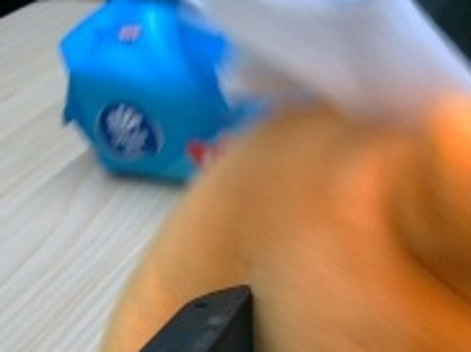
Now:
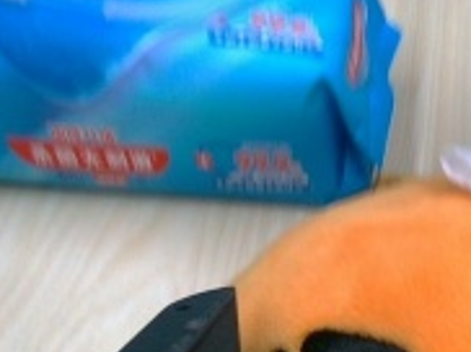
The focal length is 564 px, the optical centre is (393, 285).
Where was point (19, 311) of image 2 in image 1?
hidden
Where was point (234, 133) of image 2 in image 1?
hidden
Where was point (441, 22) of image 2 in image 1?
out of view
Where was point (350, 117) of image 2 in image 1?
out of view
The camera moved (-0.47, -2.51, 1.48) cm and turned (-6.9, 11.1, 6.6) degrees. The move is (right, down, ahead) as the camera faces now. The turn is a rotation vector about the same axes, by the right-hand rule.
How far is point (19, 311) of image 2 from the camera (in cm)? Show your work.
Match in image 1: hidden, so can't triangulate
Depth ≈ 20.1 cm
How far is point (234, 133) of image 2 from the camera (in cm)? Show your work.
Match in image 1: hidden, so can't triangulate
Depth ≈ 20.7 cm
